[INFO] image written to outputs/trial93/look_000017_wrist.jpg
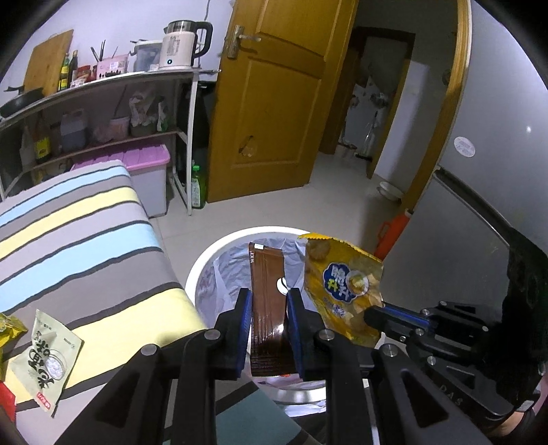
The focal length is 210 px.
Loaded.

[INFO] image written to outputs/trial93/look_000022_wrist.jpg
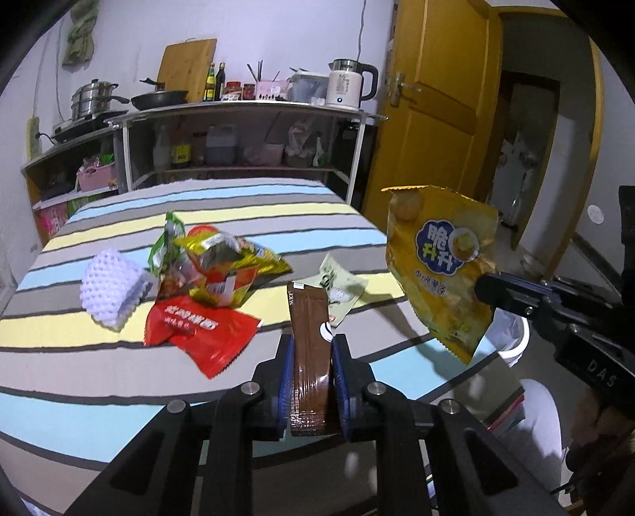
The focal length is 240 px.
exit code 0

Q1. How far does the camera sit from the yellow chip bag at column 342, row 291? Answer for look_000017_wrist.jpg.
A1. approximately 16.1 cm

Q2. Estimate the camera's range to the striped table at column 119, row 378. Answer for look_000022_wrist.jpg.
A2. approximately 12.6 cm

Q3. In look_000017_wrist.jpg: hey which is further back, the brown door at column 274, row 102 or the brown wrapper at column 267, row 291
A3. the brown door

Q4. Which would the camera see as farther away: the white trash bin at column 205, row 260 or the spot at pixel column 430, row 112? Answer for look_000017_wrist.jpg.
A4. the spot at pixel column 430, row 112

